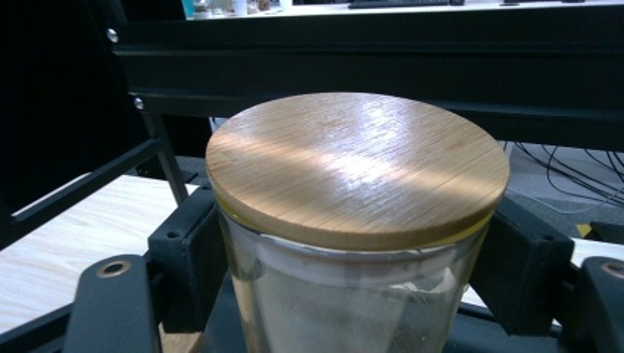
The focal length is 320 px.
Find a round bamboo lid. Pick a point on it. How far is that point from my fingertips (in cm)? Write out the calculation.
Where the fingertips would meet: pixel (336, 195), depth ~ 11.2 cm
Round bamboo lid: pixel (362, 172), depth ~ 6.3 cm
Ahead = object depth - fingertip depth = 6.3 - 11.2 = -4.9 cm
Right of the fingertips ~ 0.1 cm
Down from the fingertips ~ -0.7 cm
Total distance = sqrt(ahead**2 + right**2 + down**2) = sqrt((-4.9)**2 + 0.1**2 + (-0.7)**2) = 5.0 cm
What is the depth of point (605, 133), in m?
0.154
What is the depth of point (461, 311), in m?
0.254
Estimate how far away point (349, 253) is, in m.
0.051
